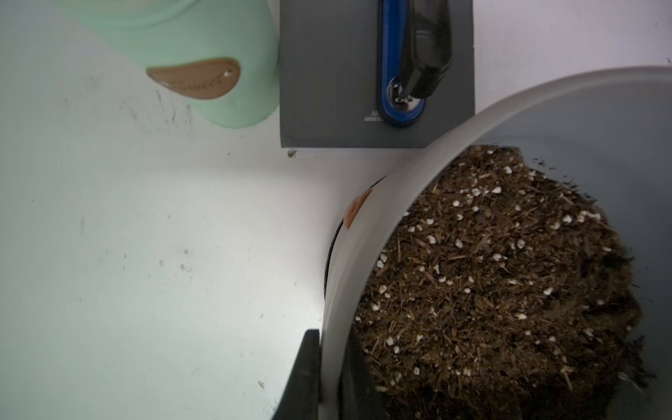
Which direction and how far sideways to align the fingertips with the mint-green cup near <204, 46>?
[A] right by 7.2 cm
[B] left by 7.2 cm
B

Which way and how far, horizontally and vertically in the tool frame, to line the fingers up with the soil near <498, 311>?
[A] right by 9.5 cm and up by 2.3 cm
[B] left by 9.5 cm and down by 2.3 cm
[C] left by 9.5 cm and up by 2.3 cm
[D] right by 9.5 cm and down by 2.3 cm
D

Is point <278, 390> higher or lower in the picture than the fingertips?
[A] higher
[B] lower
B

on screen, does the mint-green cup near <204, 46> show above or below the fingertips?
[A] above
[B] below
A

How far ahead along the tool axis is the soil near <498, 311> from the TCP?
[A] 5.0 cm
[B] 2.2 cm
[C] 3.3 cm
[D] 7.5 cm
C

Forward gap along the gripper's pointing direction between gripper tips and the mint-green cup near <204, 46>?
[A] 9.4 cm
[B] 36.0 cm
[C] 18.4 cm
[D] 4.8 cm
A

